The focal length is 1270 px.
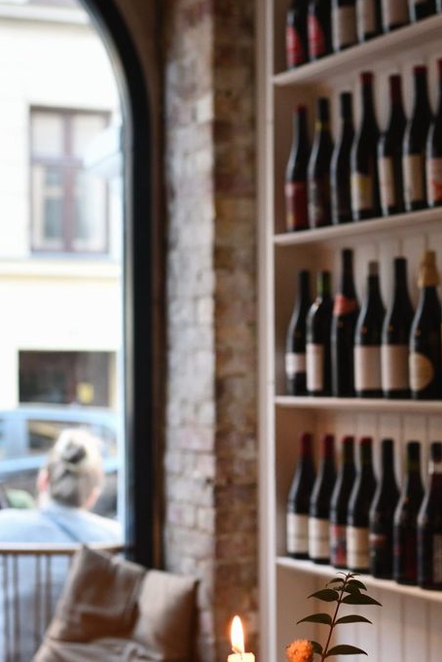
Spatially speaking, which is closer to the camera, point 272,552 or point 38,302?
point 272,552

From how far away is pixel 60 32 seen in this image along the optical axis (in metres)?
4.63

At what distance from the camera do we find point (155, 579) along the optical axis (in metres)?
4.14

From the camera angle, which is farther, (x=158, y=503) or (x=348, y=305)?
(x=158, y=503)

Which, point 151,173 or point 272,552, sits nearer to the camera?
point 272,552

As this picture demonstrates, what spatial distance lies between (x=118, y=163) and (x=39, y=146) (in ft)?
0.94

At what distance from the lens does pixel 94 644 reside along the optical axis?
4082 mm

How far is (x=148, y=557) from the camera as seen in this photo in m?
4.51

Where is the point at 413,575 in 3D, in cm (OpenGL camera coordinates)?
(48, -61, -313)

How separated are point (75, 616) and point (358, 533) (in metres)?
1.22

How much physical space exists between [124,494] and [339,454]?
48.0 inches

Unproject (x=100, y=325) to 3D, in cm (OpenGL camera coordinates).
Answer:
(-44, 2, -464)

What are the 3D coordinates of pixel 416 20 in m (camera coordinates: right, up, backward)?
(0.48, 0.76, -3.14)

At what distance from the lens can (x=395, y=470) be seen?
336 cm

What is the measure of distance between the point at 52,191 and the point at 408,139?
1.77 m

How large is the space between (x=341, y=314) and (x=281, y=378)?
31cm

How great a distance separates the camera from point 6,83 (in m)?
4.58

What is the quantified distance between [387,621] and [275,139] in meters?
1.39

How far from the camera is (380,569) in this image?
3.18 m

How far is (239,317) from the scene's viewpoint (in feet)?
13.8

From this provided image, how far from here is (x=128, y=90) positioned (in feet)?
15.1
